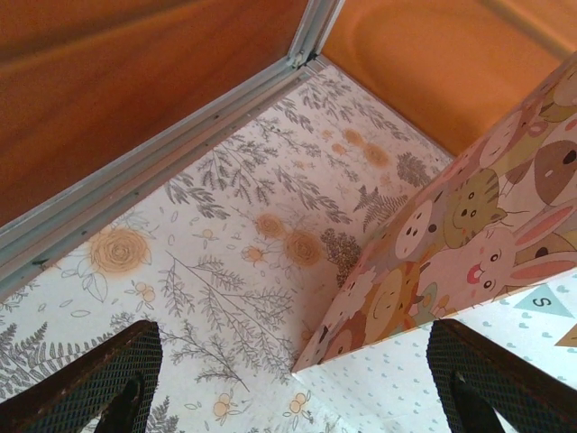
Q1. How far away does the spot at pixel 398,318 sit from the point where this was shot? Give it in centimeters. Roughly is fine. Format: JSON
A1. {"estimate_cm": 19}

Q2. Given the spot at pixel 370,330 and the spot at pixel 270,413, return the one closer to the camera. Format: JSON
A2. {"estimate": "spot at pixel 370,330"}

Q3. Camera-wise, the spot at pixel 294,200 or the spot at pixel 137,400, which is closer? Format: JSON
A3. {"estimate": "spot at pixel 137,400"}

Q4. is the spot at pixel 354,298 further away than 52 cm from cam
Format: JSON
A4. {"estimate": false}

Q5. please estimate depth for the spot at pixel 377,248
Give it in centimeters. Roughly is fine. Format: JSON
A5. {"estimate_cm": 30}

